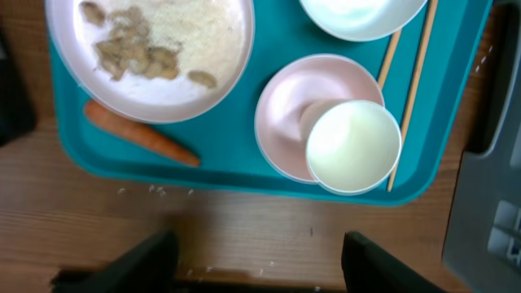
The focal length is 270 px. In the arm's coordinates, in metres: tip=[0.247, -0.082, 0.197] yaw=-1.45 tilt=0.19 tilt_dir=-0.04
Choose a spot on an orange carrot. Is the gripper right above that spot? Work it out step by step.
Orange carrot: pixel (125, 129)
Going straight down, the gripper lands at: (256, 140)
Error right in the picture ~ -0.129 m
Error up in the picture ~ 0.006 m
Picture right, in the arm's axes = (cos(yaw), sin(yaw)) = (cos(-1.45), sin(-1.45)) = (0.121, -0.993)
Picture up, in the arm's axes = (-sin(yaw), cos(yaw)) = (0.993, 0.121)
Move = error right * picture right + error up * picture up = -0.129 * (0.121, -0.993) + 0.006 * (0.993, 0.121) = (-0.010, 0.129) m
New position = tip + move = (0.247, -0.082) + (-0.010, 0.129) = (0.237, 0.047) m
Length of the move = sqrt((-0.010)**2 + 0.129**2) = 0.129 m
Lined up (within 0.02 m)? 0.129 >= 0.02, so no
